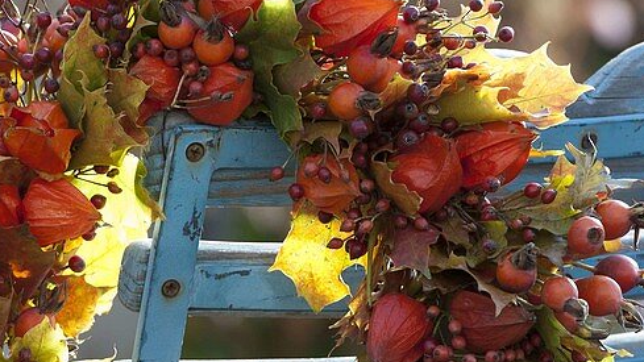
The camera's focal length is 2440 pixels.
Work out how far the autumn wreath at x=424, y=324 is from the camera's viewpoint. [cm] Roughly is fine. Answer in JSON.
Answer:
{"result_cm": 114}
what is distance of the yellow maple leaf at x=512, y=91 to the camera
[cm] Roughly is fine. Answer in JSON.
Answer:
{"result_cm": 116}
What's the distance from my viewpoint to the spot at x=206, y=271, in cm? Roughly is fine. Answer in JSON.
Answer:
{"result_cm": 118}
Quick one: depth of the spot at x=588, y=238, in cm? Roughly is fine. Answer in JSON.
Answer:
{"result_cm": 112}
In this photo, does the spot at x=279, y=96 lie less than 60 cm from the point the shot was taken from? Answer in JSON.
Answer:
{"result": false}
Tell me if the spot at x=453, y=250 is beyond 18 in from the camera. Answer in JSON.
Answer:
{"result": true}
